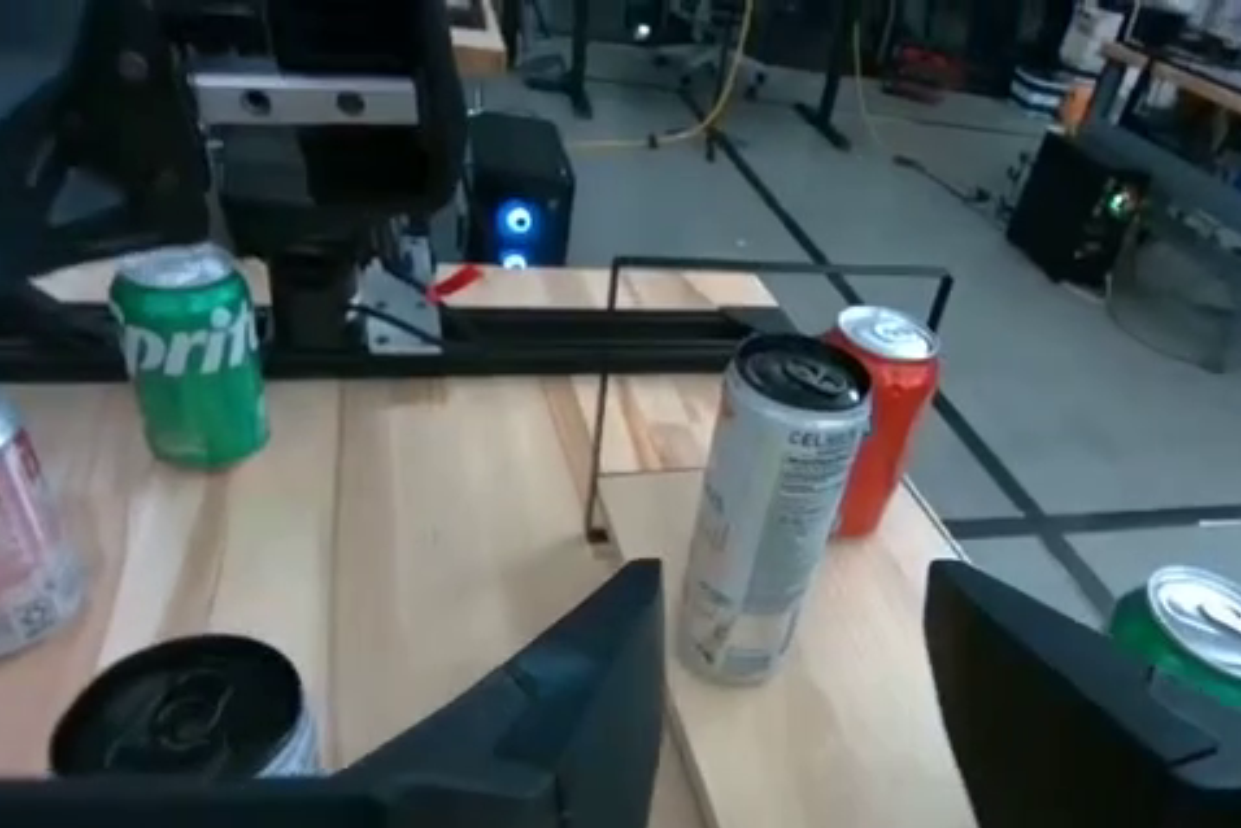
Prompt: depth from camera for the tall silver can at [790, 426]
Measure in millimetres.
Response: Around 308 mm.

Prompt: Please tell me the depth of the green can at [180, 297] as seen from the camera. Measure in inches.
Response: It's roughly 17.3 in from the lens.

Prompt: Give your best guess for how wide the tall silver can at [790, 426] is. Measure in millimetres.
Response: Best guess: 55 mm.

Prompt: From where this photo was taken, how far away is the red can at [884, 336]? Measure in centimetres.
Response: About 43.5 cm.

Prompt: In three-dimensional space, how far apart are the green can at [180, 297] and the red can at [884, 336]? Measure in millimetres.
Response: 369 mm or so.

